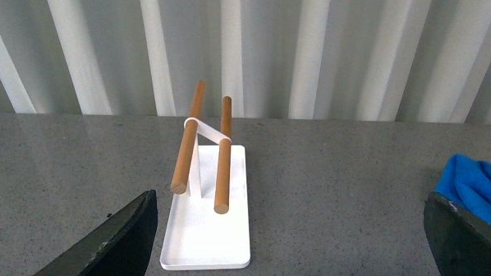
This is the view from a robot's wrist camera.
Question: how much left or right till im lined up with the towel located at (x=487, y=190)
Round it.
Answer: Close to 0.30 m to the right.

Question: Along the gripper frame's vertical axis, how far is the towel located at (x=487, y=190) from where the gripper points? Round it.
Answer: Move the gripper 0.21 m down.

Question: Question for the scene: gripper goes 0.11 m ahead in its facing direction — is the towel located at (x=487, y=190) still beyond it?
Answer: Yes.

